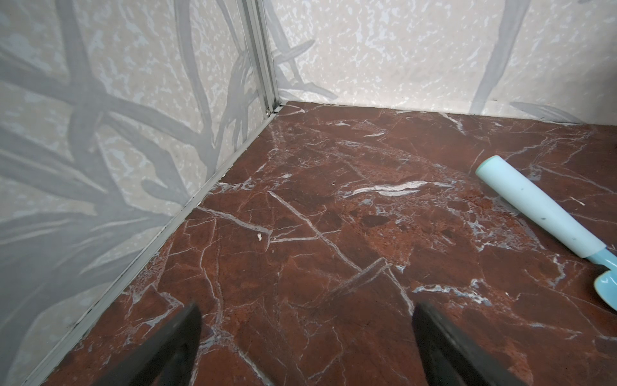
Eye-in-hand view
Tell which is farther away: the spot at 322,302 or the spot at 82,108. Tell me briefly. The spot at 82,108 is deeper.
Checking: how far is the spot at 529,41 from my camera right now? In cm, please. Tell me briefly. It's 30.0 centimetres away.
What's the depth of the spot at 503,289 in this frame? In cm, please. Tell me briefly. 17.1 centimetres, roughly.
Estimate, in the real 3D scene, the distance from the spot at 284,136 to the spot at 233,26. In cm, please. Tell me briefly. I get 20.1 centimetres.
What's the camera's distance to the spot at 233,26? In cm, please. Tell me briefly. About 37.1 centimetres.
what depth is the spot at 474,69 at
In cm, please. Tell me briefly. It's about 34.0 centimetres away.
